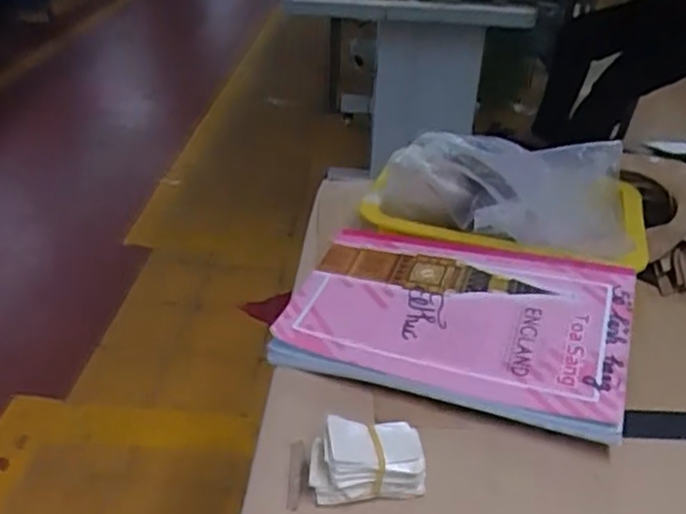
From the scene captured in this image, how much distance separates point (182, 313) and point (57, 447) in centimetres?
44.2

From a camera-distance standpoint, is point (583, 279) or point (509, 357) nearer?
point (509, 357)

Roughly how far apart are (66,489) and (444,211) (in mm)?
1004

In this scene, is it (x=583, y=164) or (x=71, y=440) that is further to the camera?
(x=71, y=440)

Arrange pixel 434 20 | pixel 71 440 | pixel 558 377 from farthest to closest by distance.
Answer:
pixel 434 20
pixel 71 440
pixel 558 377

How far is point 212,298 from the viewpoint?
171.8cm

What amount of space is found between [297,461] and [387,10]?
1.26 meters

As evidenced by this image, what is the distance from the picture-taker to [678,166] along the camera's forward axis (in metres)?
0.71

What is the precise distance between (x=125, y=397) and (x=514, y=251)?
1.14 metres

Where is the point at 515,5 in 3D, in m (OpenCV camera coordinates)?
(0.373, -0.544, 1.567)

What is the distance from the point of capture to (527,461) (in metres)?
0.47

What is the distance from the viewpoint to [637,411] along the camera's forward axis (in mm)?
503

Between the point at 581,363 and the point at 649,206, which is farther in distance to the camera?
the point at 649,206

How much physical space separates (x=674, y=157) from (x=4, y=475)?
1.22 meters

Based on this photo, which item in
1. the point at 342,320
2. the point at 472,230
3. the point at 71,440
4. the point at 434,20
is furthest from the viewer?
the point at 434,20

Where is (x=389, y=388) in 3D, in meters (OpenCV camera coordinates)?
(0.033, 0.093, 0.511)

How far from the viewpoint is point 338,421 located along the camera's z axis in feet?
1.45

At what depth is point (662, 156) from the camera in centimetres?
74.1

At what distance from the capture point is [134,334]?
165.0 cm

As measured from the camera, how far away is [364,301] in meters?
0.57

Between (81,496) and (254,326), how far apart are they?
542 millimetres

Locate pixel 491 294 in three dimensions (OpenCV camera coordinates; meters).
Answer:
(0.116, 0.029, 0.566)

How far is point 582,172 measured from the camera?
0.58 meters
